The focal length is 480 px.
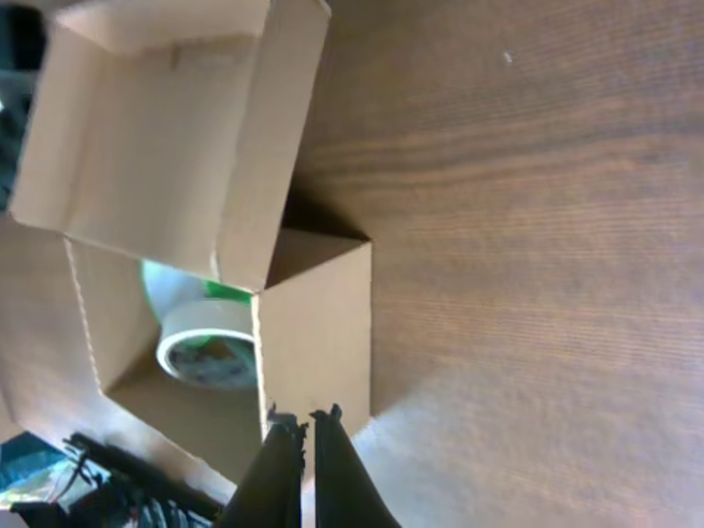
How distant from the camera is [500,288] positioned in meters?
0.258

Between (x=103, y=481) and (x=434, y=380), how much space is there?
1.753 ft

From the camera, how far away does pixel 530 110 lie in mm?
226

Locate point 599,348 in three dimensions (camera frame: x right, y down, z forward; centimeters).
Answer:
(11.8, 4.1, 23.9)

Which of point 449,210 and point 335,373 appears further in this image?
point 335,373

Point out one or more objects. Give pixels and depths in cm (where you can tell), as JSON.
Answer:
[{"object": "roll", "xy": [209, 354]}, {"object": "box", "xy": [314, 323], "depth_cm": 26.5}]

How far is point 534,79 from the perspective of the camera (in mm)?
221

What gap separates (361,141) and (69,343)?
1.835ft

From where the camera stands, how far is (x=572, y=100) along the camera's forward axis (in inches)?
8.49

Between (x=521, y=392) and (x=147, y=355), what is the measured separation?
299mm

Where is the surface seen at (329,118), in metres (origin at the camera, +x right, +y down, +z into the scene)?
(-0.014, -0.088, 0.287)

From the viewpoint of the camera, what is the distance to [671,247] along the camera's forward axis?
0.211 m

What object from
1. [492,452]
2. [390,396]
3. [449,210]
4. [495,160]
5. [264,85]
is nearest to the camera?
[264,85]

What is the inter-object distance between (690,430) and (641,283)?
0.234 feet

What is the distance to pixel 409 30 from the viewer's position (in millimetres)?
245

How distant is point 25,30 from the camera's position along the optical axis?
0.312m

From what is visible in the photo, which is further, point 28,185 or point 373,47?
point 28,185

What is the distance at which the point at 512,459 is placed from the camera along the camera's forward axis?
283mm
